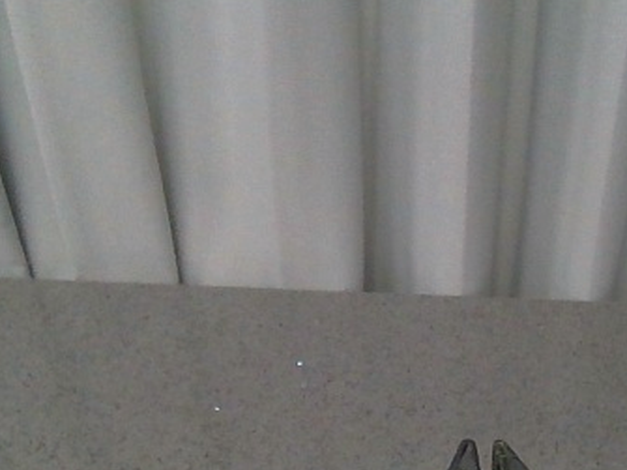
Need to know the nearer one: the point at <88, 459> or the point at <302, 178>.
The point at <88, 459> is closer to the camera.
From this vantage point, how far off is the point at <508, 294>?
It's roughly 729 millimetres from the lens.
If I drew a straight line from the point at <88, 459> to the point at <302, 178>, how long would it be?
About 282 millimetres, straight-line.
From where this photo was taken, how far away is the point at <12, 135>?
Estimated at 684 millimetres.
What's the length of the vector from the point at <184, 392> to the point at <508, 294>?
That's roughly 336 millimetres.
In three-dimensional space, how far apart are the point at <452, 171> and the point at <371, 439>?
Around 248 millimetres, point to point.
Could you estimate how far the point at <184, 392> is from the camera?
Roughly 575 millimetres from the viewpoint.
